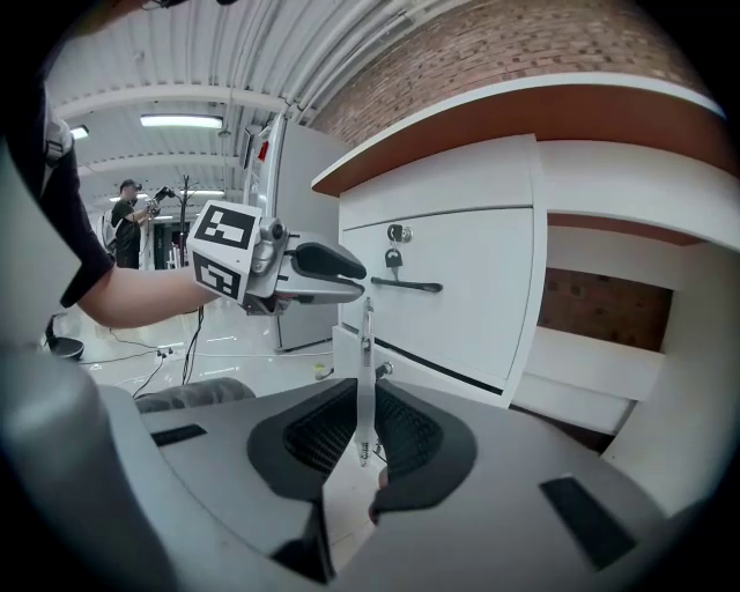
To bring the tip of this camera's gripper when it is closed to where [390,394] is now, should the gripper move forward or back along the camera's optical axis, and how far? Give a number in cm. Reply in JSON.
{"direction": "back", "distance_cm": 2.1}

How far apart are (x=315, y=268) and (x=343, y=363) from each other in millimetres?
221

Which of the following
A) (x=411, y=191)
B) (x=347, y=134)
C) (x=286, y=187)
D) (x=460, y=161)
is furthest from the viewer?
(x=347, y=134)

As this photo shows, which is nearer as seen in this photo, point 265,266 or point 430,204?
point 265,266

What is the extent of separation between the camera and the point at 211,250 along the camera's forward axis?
0.122 meters

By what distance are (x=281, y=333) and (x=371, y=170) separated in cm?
110.8

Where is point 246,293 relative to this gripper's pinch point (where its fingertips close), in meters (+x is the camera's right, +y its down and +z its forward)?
(-0.119, -0.053, 0.053)

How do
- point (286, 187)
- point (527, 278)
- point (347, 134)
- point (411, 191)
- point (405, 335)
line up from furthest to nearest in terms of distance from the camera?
point (347, 134) > point (286, 187) > point (405, 335) > point (411, 191) > point (527, 278)

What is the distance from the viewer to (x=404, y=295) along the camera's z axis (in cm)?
25.1

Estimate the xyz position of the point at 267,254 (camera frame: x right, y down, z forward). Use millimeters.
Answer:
(-108, -40, 169)

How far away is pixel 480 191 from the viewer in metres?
0.157

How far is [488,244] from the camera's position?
162 mm

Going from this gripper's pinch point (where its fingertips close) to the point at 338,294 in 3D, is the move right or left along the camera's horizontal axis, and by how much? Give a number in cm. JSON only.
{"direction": "left", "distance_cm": 2.8}

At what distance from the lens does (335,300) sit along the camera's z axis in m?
0.203

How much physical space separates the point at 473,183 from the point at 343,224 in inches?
9.75

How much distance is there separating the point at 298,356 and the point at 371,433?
1145 mm

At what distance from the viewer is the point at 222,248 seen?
0.423 feet

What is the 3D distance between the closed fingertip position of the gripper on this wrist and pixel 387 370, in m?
0.185

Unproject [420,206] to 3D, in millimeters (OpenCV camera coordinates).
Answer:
(68, -115, 214)

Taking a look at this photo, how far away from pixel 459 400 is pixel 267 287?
18.5 centimetres

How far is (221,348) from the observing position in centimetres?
103.3

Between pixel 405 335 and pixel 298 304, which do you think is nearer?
pixel 405 335

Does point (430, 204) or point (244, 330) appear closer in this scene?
point (430, 204)

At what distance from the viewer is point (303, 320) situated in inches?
46.03

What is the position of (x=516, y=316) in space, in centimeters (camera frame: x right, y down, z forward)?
(15.2, 2.4, 14.8)

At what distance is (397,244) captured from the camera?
0.249 metres

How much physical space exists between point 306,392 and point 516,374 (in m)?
0.209
